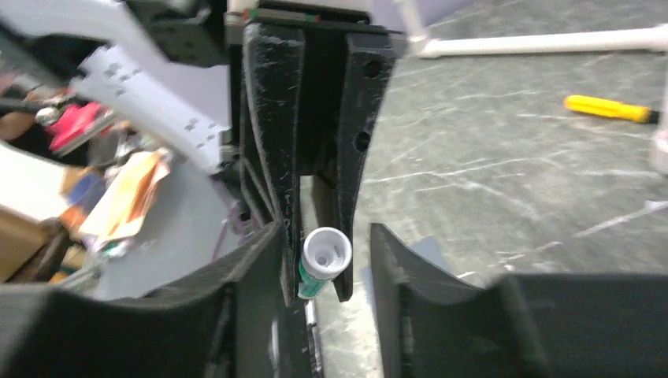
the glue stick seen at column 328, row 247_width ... 0.7 in.
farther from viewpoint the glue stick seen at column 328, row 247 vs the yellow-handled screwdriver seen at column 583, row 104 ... The yellow-handled screwdriver.
